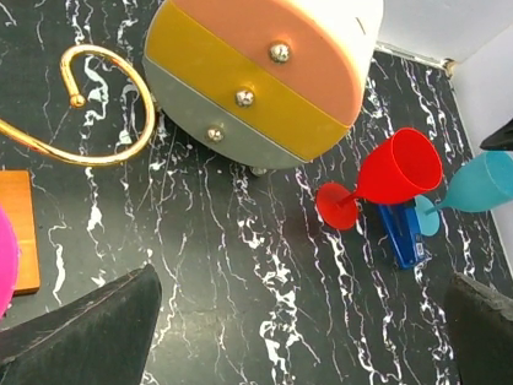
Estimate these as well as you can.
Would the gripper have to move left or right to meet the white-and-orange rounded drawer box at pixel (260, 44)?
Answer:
left
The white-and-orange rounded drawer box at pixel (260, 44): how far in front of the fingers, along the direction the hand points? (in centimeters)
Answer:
approximately 34 cm
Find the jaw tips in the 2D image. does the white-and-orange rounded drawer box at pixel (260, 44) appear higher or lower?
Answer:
higher
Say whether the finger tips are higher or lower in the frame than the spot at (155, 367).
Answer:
higher
